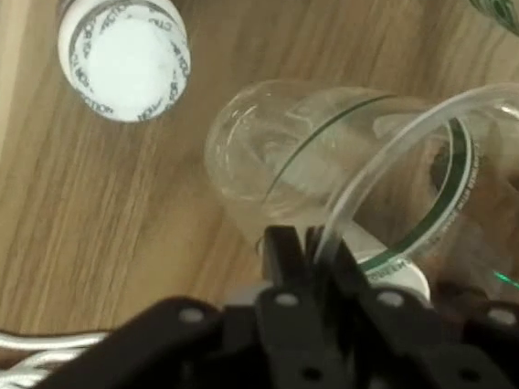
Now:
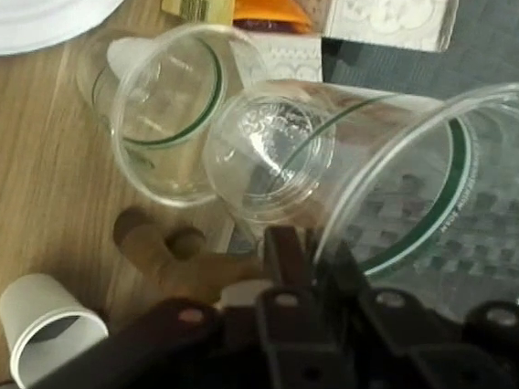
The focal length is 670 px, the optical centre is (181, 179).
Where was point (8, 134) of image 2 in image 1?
[322, 17]
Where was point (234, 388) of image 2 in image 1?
on the gripper
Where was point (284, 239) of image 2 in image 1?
on the gripper
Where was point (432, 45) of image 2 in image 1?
out of view
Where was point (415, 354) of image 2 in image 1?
on the gripper
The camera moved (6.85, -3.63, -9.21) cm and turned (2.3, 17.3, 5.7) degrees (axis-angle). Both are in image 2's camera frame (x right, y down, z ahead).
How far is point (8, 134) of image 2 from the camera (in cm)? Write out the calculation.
Same point in image 1: (322, 17)
Lens distortion: small
Without the rotation = (322, 17) rotated by (-2.3, -17.3, -5.7) degrees = (102, 44)
Shift in x = 102 − 8 = 94 px
Pixels from centre = 102 − 181 = -79 px
Depth = (focal length × move right − pixels from centre × move ahead) ÷ shift = (670 × 6.85 − (-79) × (-9.21)) ÷ 94 = (4589.5 − 727.59) ÷ 94 = 3861.91 ÷ 94 = 41.1 cm
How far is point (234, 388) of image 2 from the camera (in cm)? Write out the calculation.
Same point in image 1: it moves with the camera, so can't triangulate
Estimated depth ≈ 12.2 cm
